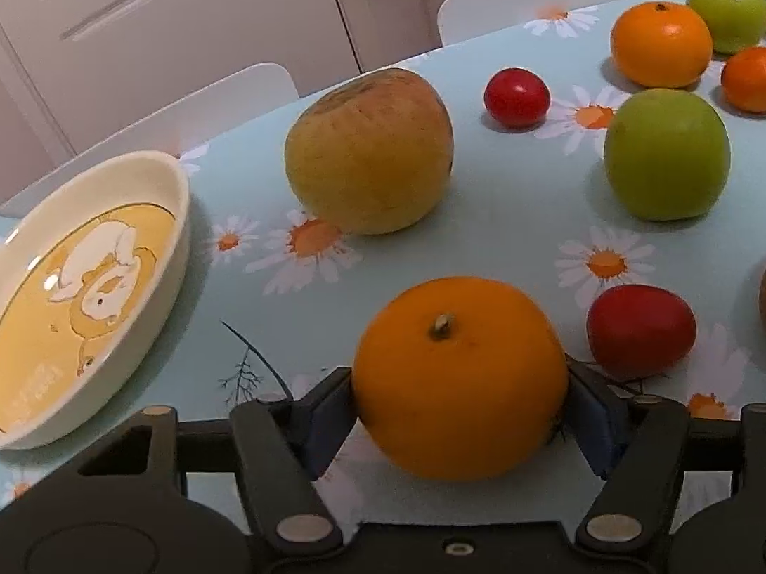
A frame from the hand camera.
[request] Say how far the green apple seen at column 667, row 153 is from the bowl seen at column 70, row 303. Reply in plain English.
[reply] Going straight from the green apple seen at column 667, row 153 to the bowl seen at column 70, row 303 covers 31.6 centimetres.
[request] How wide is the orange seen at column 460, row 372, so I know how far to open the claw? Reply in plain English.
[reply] The physical width of the orange seen at column 460, row 372 comes out to 5.5 centimetres.
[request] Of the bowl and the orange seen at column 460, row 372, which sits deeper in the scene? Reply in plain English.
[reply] Checking the bowl against the orange seen at column 460, row 372, the farther from the camera turns out to be the bowl.
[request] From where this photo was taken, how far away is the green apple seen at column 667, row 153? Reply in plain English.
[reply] In this image, the depth of the green apple seen at column 667, row 153 is roughly 18.2 centimetres.
